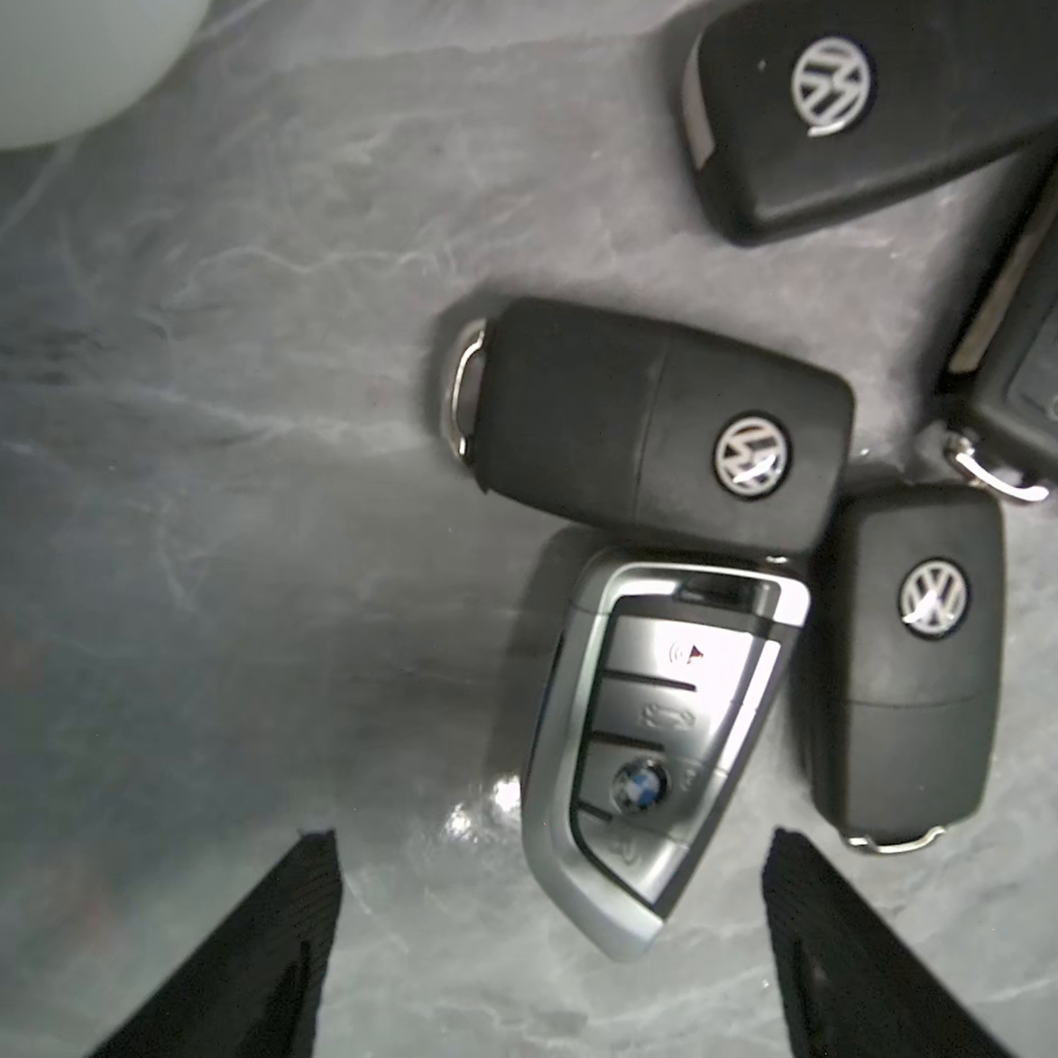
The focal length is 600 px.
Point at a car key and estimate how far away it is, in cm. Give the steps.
Position in the image: (679, 635)
Edges: (566, 912), (707, 562)
Apparent span = √((707 − 566)² + (912 − 562)²) = 377 px
Real span ≈ 6.4 cm
Distance = focal length × real span / apparent span = 600 × 6.4 / 377 = 10.2 cm
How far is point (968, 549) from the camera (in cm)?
10.7
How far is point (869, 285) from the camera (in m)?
0.115
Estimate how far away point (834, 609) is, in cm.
10.7
